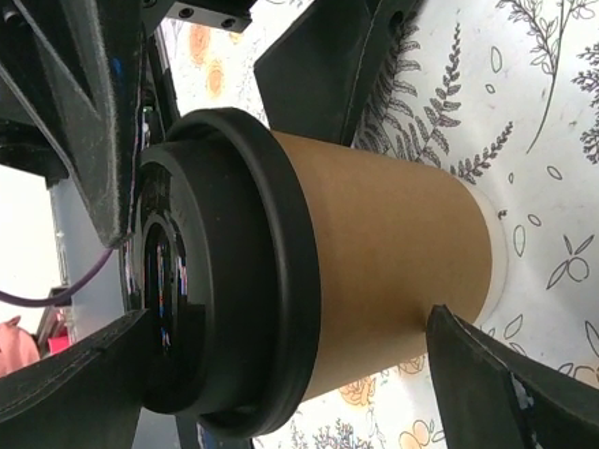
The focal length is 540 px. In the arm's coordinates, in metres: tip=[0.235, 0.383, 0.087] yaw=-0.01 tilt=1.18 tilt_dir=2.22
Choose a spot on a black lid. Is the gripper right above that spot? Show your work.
Black lid: pixel (228, 270)
Spot straight below the gripper: (291, 321)
Offset right in the picture ≈ 0.019 m, ignoring height (the point only appears left of the landing spot because of the viewpoint)
Offset up in the picture ≈ 0.016 m
Picture right, in the arm's axes = (cos(yaw), sin(yaw)) = (cos(-0.01), sin(-0.01)) = (1.000, -0.010)
Picture up, in the arm's axes = (-sin(yaw), cos(yaw)) = (0.010, 1.000)
Move = offset right * picture right + offset up * picture up = 0.019 * (1.000, -0.010) + 0.016 * (0.010, 1.000) = (0.019, 0.016) m
Goal = tip + move = (0.235, 0.383) + (0.019, 0.016) = (0.254, 0.399) m
Distance to move = sqrt(0.019^2 + 0.016^2) = 0.025 m
Lined up (within 0.02 m)? 0.025 >= 0.02, so no
